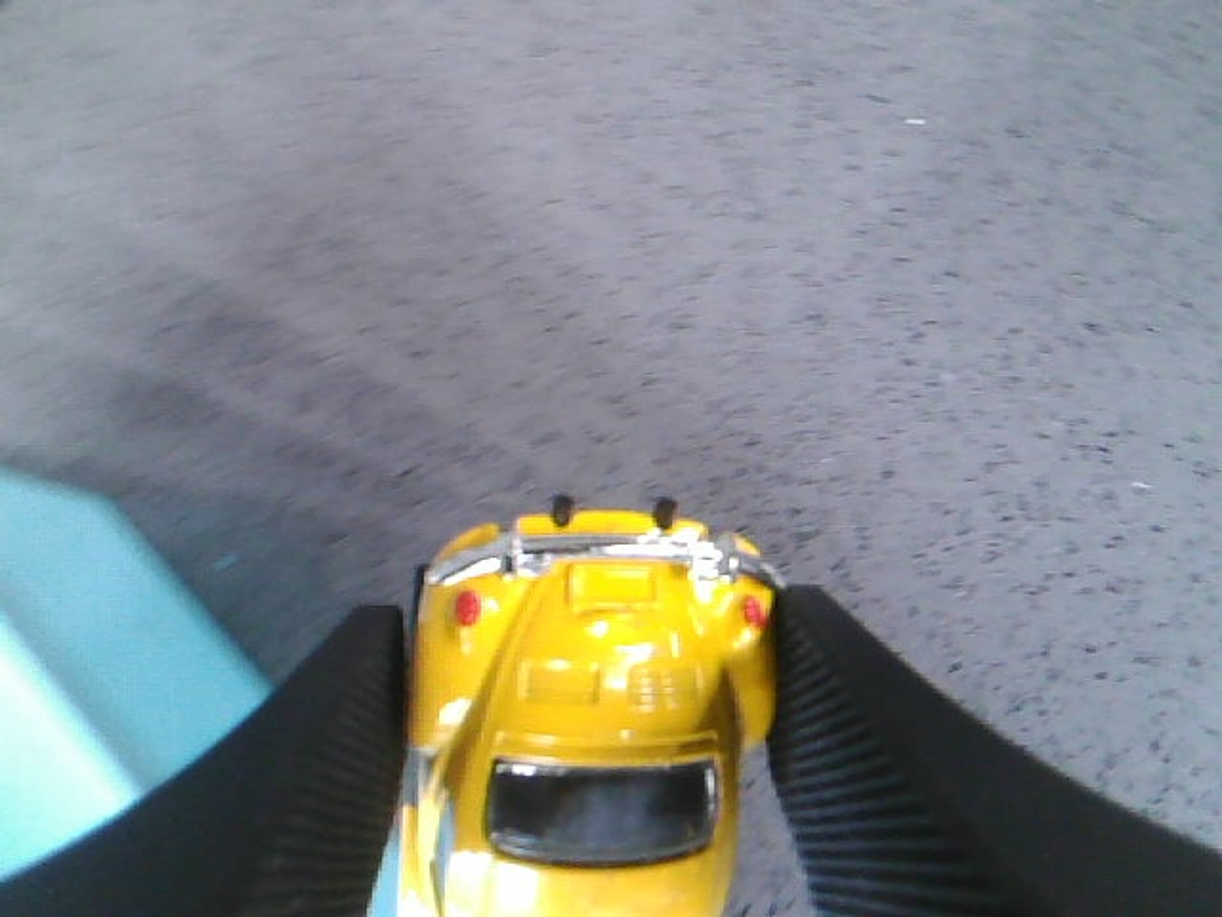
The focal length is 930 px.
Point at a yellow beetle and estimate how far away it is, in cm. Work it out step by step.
Position in the image: (592, 677)
Edges: (410, 702), (771, 719)
Apparent size = sqrt((771 - 410)**2 + (719 - 702)**2) = 361 px
Actual size ~ 4.2 cm
Distance = focal length * actual size / apparent size = 930 * 4.2 / 361 = 10.8 cm
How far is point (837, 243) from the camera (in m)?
0.30
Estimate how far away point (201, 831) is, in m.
0.07
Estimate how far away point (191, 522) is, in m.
0.33
